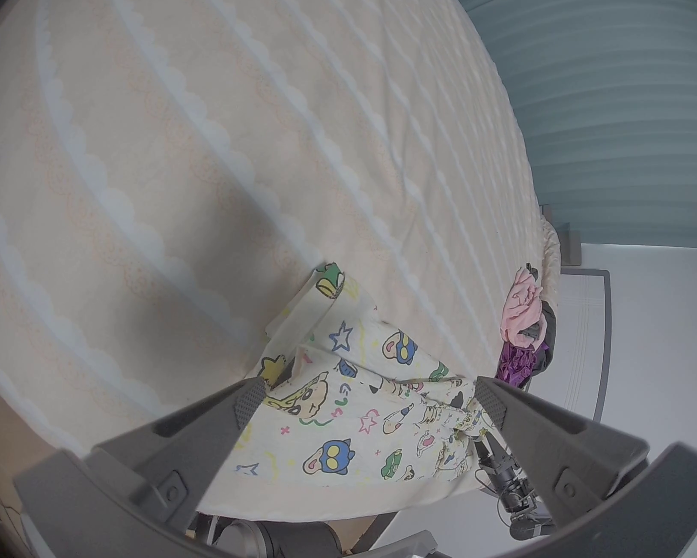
Guess how far the point at (266,184) is from the lens. [mm]

151mm.

how far the point at (486,108) from the point at (266,184)
[mm]

653mm.

If I'm looking through this camera, how far away is the point at (385,118) in mm?

217mm.

How much distance separates the camera from the point at (174,293) in mm?

119mm.

Which is farther away in this picture, the point at (486,108) or the point at (179,243)?

The point at (486,108).

Give the range difference of the point at (420,350) relative to the point at (224,383). [mm]

118mm.

